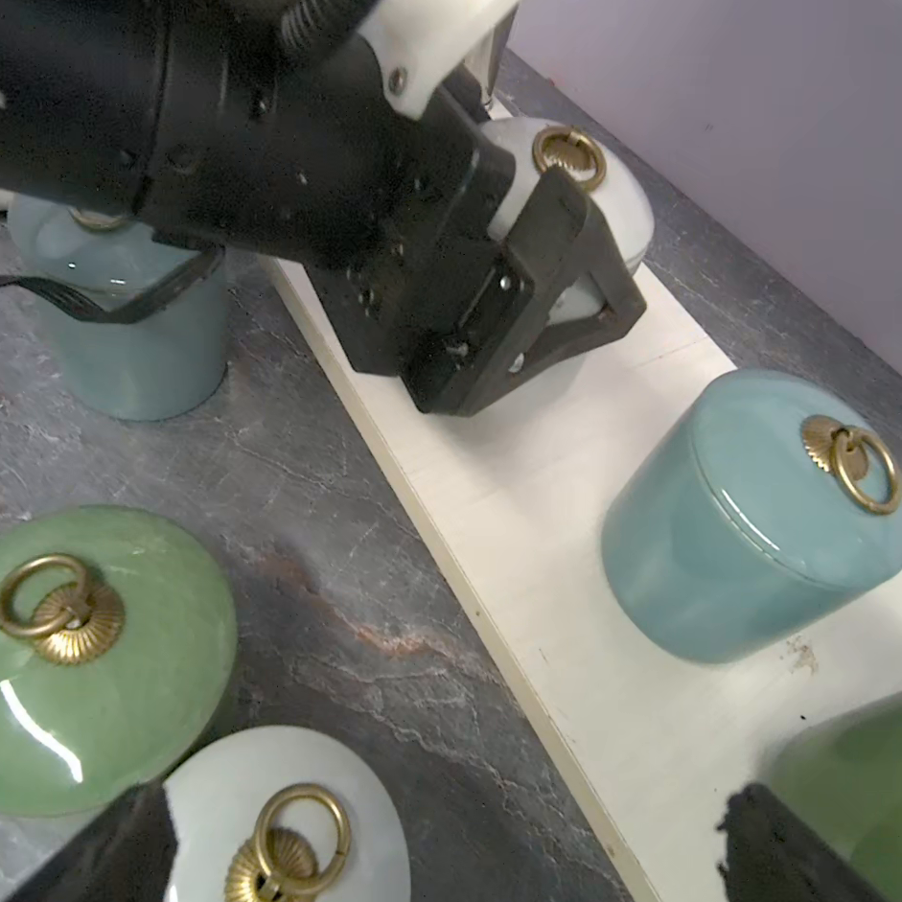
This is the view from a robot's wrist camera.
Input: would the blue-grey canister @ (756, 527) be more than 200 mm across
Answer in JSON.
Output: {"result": false}
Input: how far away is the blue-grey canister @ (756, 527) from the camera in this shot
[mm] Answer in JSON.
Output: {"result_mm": 185}
